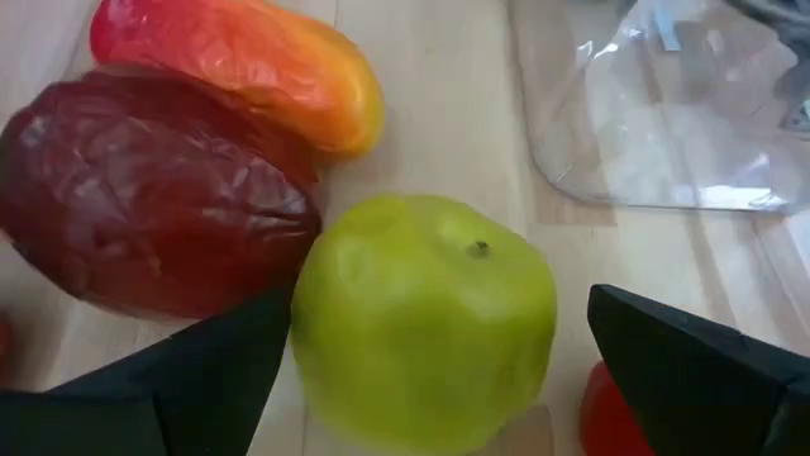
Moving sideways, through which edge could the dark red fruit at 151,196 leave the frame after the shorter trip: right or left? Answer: Left
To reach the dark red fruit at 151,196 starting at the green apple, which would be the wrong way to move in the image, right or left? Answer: Right
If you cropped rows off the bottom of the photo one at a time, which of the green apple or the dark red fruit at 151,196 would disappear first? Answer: The green apple
